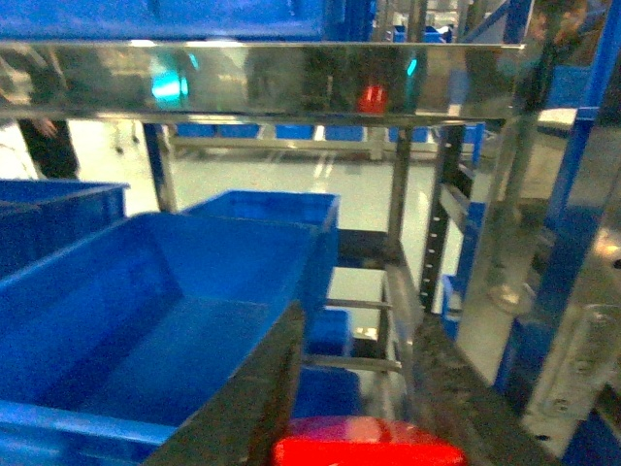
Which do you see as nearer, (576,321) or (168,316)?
(576,321)

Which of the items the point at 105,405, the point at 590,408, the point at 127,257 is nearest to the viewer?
the point at 590,408

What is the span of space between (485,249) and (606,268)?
0.100 meters

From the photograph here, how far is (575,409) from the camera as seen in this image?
351mm

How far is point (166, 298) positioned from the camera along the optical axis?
2.337ft

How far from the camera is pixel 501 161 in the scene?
23.4 cm

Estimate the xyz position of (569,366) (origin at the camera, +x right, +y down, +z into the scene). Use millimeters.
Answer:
(215, 106, 330)

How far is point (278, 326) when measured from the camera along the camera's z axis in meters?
0.089

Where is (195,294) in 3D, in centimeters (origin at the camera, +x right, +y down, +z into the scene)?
(-22.6, 9.7, 72.6)

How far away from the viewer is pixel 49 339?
49.0 centimetres

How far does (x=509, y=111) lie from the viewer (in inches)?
8.54

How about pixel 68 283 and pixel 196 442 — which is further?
pixel 68 283

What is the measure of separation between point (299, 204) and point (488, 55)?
0.836 m

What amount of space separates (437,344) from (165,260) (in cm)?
69.4

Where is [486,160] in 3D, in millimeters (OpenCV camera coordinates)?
(113, -55, 259)

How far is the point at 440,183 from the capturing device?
917 mm

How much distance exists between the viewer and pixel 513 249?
0.850 ft

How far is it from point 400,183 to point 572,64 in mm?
815

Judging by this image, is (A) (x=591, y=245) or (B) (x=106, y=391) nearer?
(A) (x=591, y=245)

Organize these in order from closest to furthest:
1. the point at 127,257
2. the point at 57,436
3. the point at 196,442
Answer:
the point at 196,442 → the point at 57,436 → the point at 127,257

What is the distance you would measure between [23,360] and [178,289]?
0.952 feet

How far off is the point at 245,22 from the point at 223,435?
0.261m

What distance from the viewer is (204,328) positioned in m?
0.639
